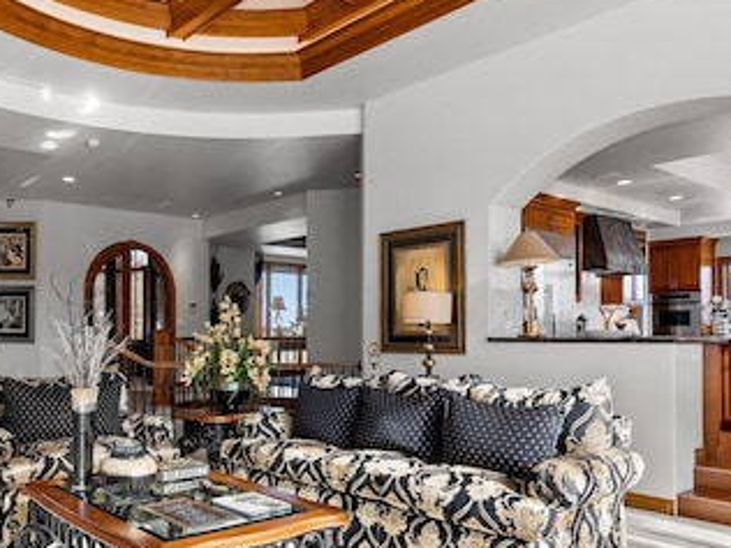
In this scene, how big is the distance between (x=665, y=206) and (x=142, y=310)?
7.67 metres

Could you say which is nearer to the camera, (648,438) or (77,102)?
(648,438)

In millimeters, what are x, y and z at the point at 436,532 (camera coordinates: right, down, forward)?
(305, 1164, 3191)

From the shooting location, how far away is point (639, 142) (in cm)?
694

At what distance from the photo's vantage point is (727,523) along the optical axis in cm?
442

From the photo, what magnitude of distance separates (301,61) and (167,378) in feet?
18.4

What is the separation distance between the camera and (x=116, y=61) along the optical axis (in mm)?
4991

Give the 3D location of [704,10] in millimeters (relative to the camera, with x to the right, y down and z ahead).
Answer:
(1825, -1439, 4435)

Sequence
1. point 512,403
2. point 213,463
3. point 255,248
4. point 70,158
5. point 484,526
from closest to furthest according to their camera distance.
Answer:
1. point 484,526
2. point 512,403
3. point 213,463
4. point 70,158
5. point 255,248

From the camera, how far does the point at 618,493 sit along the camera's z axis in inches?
137

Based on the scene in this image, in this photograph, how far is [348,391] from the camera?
432 cm

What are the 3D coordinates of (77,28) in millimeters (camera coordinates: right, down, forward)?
(-1960, -1664, 4699)

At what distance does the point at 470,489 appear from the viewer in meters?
3.09

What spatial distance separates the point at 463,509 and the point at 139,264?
9131 mm

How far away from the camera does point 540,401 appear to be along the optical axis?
3621 millimetres

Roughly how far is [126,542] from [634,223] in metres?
9.24

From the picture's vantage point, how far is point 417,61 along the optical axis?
5295 millimetres

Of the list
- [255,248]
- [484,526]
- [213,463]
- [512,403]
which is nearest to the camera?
[484,526]

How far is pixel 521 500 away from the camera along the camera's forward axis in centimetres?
297

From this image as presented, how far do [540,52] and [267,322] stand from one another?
9.48 m

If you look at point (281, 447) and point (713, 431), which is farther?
point (713, 431)

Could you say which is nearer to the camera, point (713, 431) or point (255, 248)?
point (713, 431)

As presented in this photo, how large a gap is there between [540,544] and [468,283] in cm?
264
